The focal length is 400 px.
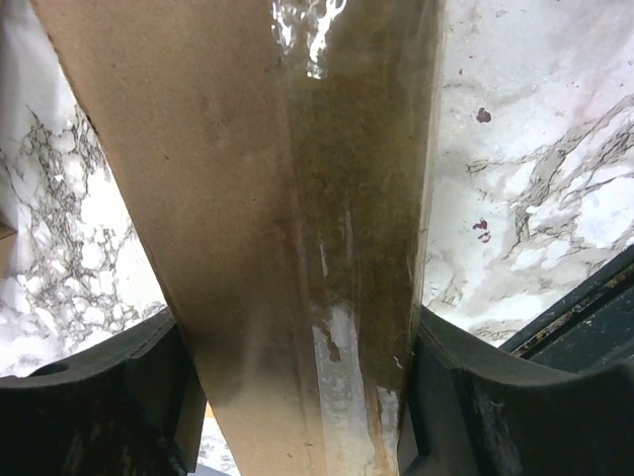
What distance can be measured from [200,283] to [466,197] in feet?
0.720

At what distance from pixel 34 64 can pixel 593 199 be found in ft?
1.244

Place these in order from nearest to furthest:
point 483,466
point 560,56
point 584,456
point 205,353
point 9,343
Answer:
1. point 584,456
2. point 483,466
3. point 205,353
4. point 560,56
5. point 9,343

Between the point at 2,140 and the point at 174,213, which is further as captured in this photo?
the point at 2,140

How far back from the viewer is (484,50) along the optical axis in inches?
8.44

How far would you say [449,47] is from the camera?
0.709 feet

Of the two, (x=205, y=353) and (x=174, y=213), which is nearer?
(x=174, y=213)

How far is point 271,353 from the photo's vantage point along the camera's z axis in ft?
0.341

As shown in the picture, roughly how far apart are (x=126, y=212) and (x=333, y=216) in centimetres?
29.9

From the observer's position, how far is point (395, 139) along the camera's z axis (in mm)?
71

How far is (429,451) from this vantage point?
3.55 inches

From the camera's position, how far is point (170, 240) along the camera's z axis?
90mm

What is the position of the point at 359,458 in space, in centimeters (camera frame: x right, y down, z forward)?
(1.3, 7.0, 12.5)

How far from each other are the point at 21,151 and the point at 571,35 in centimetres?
38.2

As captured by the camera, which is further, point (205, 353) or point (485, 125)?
point (485, 125)

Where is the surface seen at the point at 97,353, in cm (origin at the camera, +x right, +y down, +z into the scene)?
(-4.7, 2.5, 8.3)

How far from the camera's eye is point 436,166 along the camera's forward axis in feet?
0.849

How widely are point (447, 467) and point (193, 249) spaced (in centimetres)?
7.1

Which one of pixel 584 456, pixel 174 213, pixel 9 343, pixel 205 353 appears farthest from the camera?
pixel 9 343

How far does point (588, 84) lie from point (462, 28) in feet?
0.251

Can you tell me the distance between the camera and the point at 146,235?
0.090m

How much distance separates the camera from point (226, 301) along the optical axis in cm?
9.7

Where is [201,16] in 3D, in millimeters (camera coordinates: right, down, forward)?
(-19, -35, 63)
